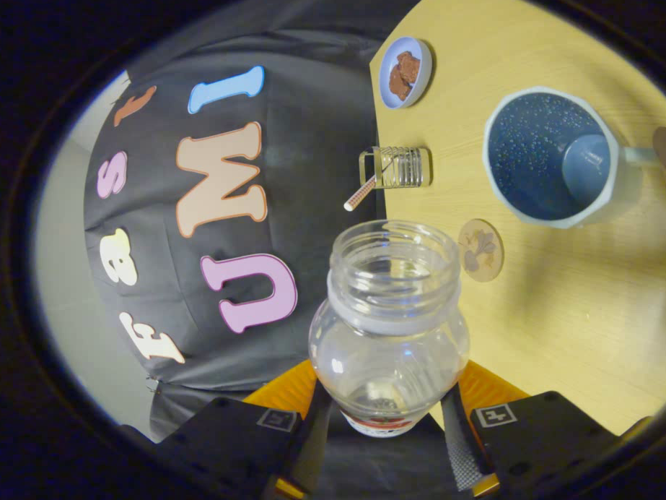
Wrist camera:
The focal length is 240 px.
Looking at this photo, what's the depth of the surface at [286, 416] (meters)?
Estimated at 0.066 m.
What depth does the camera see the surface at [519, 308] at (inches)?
Roughly 7.5 in from the viewpoint.
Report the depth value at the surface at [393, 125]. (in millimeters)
I'd estimate 436 mm.
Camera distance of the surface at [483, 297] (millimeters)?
250 mm from the camera.
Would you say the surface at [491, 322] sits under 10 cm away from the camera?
no
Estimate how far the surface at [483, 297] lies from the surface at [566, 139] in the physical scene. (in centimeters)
Estimated: 23.7 cm.
